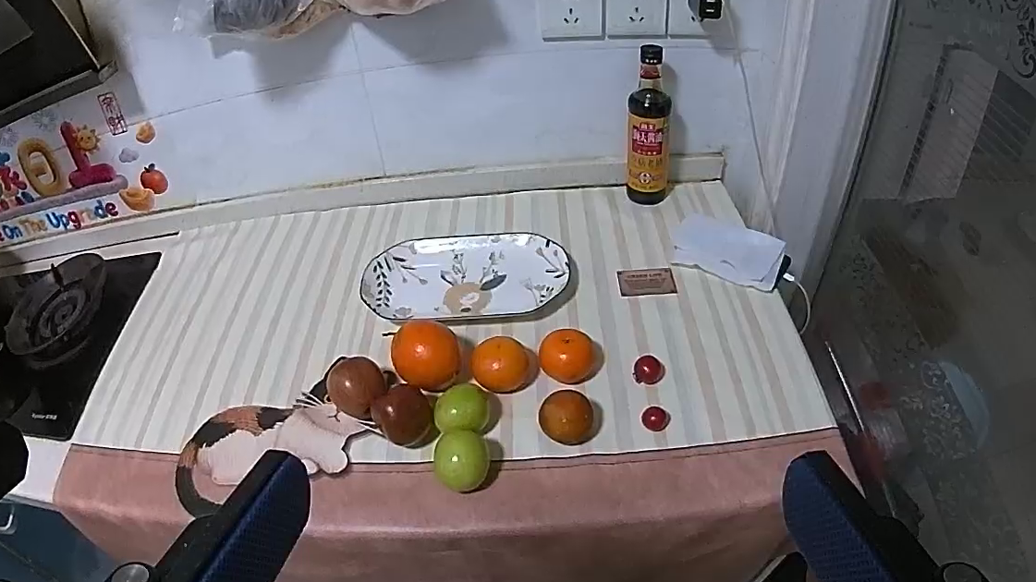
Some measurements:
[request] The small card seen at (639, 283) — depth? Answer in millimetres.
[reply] Approximately 749 millimetres
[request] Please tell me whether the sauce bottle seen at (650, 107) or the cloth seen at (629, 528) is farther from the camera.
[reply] The sauce bottle
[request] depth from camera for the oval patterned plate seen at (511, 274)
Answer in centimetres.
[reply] Approximately 77 centimetres
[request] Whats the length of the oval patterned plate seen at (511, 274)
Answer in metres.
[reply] Approximately 0.28 metres
